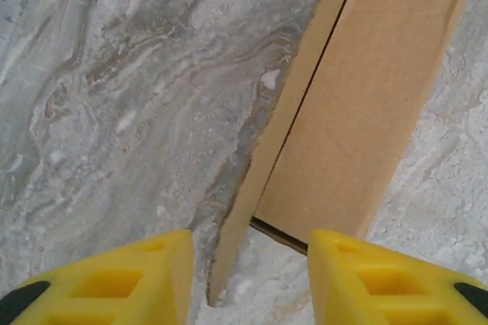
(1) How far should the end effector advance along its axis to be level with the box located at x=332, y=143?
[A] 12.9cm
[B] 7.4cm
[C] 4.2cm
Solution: B
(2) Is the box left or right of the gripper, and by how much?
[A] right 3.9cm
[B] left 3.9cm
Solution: A
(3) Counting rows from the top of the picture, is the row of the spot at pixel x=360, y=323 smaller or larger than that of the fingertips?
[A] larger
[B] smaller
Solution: A
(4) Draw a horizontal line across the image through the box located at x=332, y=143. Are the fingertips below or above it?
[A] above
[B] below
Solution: B
